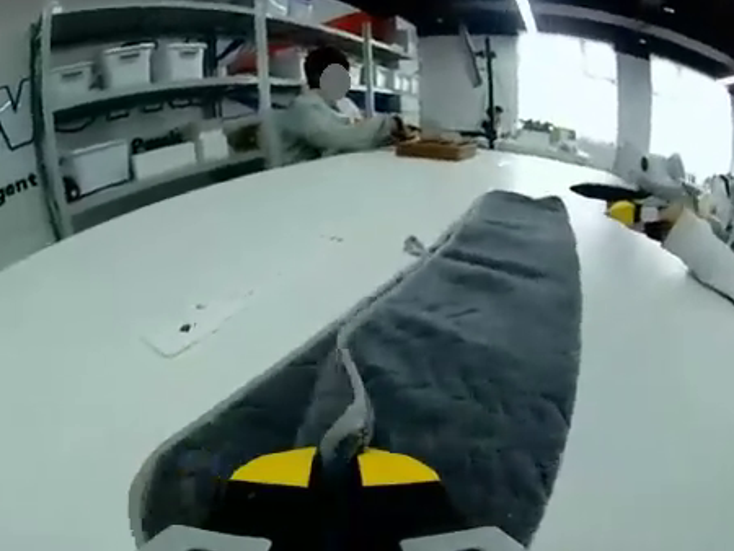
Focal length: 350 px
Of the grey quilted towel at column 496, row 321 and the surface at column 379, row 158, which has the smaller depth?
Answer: The grey quilted towel at column 496, row 321.
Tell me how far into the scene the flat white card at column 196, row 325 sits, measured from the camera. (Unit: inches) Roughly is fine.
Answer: Approximately 10 in.
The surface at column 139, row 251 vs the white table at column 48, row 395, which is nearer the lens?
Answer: The white table at column 48, row 395.
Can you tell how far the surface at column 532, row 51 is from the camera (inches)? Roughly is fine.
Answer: Approximately 180 in.
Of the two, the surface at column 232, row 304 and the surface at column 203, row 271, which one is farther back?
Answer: The surface at column 203, row 271.
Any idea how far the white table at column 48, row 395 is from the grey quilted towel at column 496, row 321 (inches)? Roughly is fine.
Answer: Approximately 14 in.
